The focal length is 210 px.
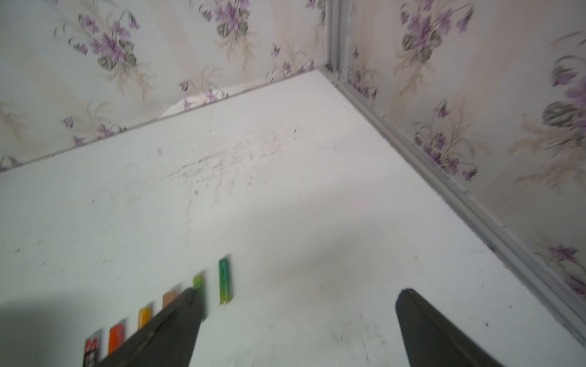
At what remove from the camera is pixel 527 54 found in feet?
0.718

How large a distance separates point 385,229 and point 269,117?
0.917 feet

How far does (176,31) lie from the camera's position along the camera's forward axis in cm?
41.5

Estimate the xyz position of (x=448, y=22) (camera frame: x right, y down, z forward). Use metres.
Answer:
(0.216, -0.206, 0.283)

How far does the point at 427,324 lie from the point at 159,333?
99 millimetres

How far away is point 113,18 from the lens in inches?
14.64

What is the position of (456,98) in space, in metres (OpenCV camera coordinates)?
(0.247, -0.118, 0.309)

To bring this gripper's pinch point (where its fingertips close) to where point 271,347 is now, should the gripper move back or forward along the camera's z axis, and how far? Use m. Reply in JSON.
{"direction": "forward", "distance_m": 0.096}

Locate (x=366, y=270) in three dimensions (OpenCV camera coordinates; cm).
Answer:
(8.0, 8.8, 22.1)

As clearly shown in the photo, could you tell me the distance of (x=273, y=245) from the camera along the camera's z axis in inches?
9.73

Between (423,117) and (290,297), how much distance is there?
1.206ft

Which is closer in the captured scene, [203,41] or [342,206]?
[342,206]

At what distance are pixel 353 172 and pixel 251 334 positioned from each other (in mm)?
223

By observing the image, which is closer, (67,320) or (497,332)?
(497,332)

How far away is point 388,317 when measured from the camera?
0.641ft

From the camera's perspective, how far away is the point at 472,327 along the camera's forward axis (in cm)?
18.7

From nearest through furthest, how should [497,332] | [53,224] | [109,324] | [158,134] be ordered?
[497,332] < [109,324] < [53,224] < [158,134]

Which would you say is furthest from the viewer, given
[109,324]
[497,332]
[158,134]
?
[158,134]

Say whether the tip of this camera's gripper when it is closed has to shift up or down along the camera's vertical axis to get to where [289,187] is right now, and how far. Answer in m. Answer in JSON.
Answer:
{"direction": "up", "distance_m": 0.044}

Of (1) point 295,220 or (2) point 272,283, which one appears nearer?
(2) point 272,283

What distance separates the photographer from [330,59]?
56.0 cm

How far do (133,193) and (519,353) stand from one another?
48.0 cm

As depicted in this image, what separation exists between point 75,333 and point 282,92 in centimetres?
44.9

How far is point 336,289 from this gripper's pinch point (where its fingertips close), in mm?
137

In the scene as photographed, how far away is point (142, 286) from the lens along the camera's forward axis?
0.235 metres

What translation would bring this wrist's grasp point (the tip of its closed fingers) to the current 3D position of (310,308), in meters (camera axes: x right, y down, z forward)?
(0.017, 0.066, 0.111)

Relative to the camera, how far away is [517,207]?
274 millimetres
